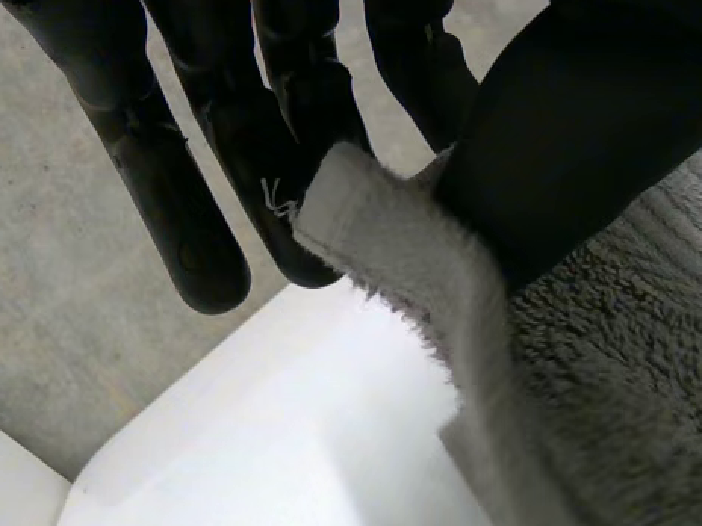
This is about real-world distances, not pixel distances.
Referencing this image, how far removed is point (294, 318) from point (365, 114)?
0.21 metres

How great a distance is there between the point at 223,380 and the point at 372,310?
17.0cm

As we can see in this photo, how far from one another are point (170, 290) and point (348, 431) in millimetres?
323

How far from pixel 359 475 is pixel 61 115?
0.42m

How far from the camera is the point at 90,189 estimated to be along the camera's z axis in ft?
1.78

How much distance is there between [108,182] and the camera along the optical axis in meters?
0.54

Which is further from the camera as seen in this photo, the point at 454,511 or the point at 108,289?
the point at 108,289

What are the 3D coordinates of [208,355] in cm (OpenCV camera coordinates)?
(-14.1, 9.3, 59.3)

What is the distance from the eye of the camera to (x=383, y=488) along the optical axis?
0.829ft

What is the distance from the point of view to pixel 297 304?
52.7 centimetres

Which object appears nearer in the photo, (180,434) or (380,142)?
(180,434)

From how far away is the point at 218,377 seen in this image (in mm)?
518

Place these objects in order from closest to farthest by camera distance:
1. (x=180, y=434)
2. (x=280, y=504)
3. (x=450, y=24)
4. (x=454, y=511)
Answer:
1. (x=454, y=511)
2. (x=280, y=504)
3. (x=180, y=434)
4. (x=450, y=24)

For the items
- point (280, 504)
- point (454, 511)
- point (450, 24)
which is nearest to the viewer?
point (454, 511)

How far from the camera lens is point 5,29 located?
0.50m

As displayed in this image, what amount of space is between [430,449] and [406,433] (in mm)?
23

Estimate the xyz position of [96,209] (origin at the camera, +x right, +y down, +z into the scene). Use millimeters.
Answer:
(-228, -48, 546)

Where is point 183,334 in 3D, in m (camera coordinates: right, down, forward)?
(-0.163, 0.071, 0.588)

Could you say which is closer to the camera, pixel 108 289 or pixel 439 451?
pixel 439 451

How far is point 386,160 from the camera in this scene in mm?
597

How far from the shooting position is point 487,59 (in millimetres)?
601

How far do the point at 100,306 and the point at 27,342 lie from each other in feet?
0.24

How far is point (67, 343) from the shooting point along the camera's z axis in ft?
1.85
